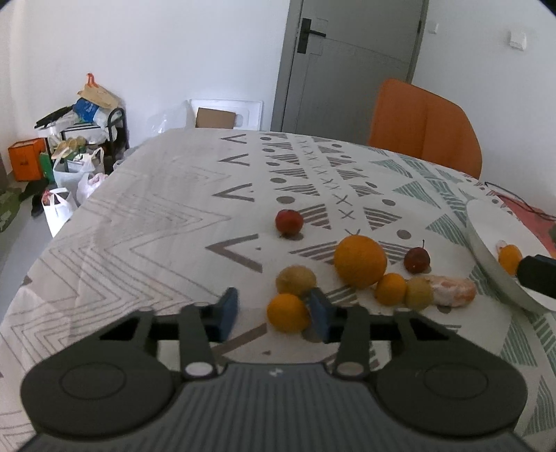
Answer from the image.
Checking: how far is pixel (229, 86) from my camera right now, in cm?
Answer:
136.0cm, roughly.
Depth to pixel (101, 300), please. In cm, please.
Answer:
It's 14.4cm away.
How far off is pixel (75, 93) from whoever took this picture, in cm?
Answer:
The camera is 118.6cm from pixel (75, 93).
